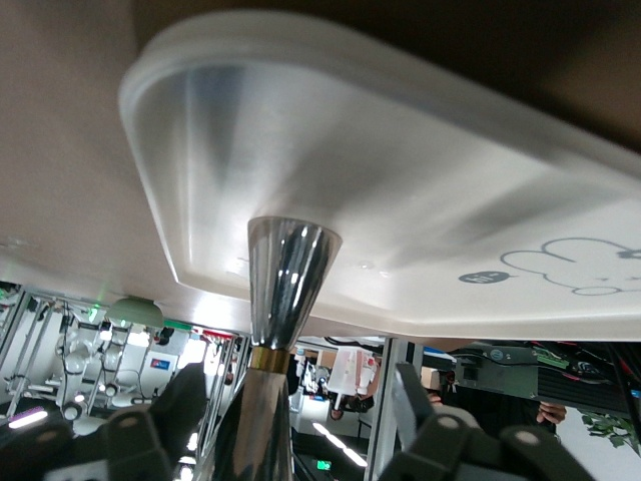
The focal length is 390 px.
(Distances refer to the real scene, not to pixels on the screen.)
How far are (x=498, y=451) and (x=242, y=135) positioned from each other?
106mm

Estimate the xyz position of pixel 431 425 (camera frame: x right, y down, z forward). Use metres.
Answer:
(0.031, 0.051, 0.110)

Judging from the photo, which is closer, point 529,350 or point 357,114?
point 357,114

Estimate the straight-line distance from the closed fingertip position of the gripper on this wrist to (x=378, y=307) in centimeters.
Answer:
16.5

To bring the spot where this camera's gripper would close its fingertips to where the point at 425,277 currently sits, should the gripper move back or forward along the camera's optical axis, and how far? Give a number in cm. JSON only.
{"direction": "forward", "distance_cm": 3.4}

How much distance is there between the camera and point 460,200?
0.110 m

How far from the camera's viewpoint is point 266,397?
0.457 feet

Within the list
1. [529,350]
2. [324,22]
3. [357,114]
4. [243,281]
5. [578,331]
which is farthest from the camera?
[529,350]

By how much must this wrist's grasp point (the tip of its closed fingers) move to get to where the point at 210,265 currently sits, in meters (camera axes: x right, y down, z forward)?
(-0.070, -0.048, 0.112)

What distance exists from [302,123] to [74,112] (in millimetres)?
66

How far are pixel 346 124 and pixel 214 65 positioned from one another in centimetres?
3.1

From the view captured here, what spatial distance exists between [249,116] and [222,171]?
1.40 inches

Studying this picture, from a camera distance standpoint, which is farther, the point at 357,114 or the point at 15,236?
the point at 15,236

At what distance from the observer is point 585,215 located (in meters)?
0.104

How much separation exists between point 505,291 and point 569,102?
0.472 ft

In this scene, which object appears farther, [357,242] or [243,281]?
[243,281]

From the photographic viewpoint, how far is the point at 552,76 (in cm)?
6.3

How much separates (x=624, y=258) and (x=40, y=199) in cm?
26.1

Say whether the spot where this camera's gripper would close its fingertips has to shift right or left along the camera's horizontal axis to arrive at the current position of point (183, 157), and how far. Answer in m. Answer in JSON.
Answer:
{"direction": "left", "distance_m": 0.030}

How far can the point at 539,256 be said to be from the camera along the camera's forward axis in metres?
0.139

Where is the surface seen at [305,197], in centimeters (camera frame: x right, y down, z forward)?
(-0.6, -1.5, 12.7)

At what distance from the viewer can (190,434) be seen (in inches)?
5.53

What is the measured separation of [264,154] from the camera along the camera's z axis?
0.341 feet

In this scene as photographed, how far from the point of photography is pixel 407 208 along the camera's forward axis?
122 millimetres

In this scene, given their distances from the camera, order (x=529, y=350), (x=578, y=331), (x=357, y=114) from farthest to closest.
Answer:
1. (x=529, y=350)
2. (x=578, y=331)
3. (x=357, y=114)

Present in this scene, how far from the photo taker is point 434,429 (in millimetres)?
107

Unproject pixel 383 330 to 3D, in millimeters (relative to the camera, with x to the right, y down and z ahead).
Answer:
(57, 83, 376)
